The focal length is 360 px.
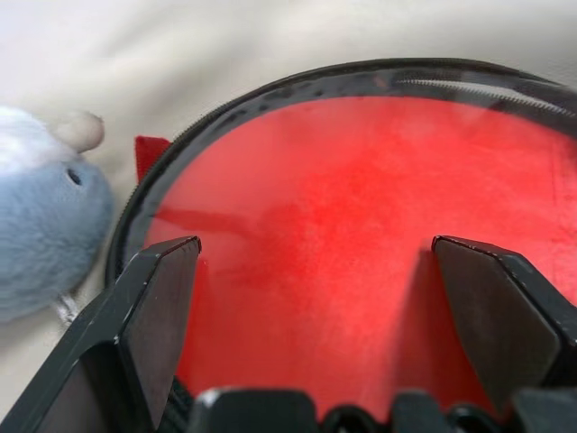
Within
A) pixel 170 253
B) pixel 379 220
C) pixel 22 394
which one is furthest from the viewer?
pixel 379 220

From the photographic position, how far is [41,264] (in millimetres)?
124

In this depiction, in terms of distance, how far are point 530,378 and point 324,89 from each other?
0.133 metres

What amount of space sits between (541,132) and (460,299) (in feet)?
0.248

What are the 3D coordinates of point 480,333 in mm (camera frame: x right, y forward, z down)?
(44, 82, 27)

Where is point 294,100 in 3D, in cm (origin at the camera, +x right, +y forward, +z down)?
(0.3, 16.1, -5.3)

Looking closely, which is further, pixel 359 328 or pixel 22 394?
pixel 359 328

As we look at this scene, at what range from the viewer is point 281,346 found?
0.330 feet

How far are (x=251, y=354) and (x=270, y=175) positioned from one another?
0.064 metres

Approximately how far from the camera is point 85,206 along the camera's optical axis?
0.144m

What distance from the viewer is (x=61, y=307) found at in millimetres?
132

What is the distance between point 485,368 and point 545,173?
0.240 feet

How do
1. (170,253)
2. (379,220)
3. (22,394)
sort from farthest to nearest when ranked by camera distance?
(379,220)
(170,253)
(22,394)

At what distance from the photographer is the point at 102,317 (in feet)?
0.198

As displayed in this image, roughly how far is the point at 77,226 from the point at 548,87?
19.0 cm

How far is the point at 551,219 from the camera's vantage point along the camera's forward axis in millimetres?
108

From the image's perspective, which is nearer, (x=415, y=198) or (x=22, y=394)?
(x=22, y=394)

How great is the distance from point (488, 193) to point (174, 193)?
11.2 cm

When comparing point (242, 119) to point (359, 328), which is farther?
point (242, 119)

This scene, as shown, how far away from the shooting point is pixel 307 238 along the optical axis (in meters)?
0.117

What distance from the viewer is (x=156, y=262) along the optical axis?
0.241 feet

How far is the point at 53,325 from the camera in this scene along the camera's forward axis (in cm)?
12.9

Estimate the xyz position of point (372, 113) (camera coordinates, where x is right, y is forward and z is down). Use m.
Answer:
(0.035, 0.146, -0.043)
